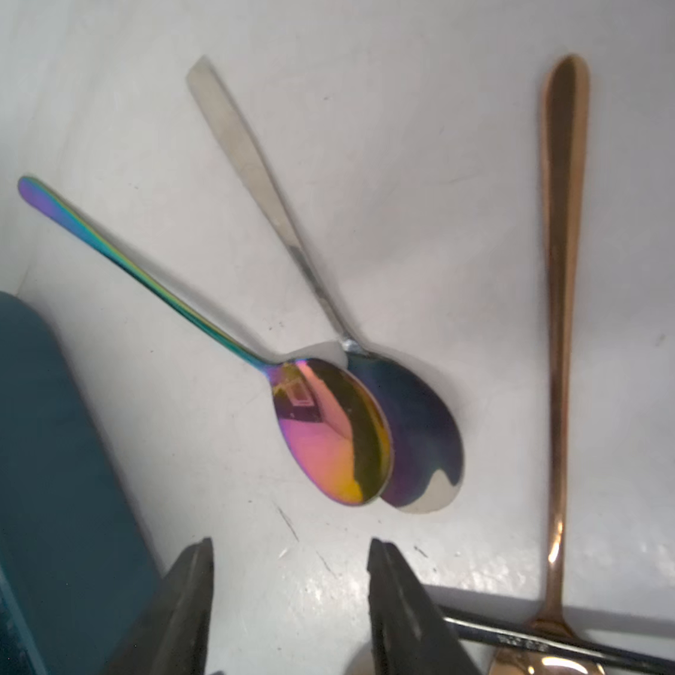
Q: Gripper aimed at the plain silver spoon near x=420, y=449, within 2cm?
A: no
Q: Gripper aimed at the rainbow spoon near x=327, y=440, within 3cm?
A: yes
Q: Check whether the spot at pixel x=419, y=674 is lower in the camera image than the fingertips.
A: Yes.
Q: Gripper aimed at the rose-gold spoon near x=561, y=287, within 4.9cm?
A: no
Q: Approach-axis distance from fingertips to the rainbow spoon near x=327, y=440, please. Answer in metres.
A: 0.041m ahead.
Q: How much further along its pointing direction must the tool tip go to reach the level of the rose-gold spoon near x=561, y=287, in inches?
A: 1.9in along the approach axis.
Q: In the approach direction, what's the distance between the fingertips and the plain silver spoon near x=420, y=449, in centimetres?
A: Approximately 3.6cm.
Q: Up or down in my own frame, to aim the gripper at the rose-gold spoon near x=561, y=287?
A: You'd move up.
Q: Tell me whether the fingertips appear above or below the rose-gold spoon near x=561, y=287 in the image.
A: In the image, the fingertips are below the rose-gold spoon near x=561, y=287.
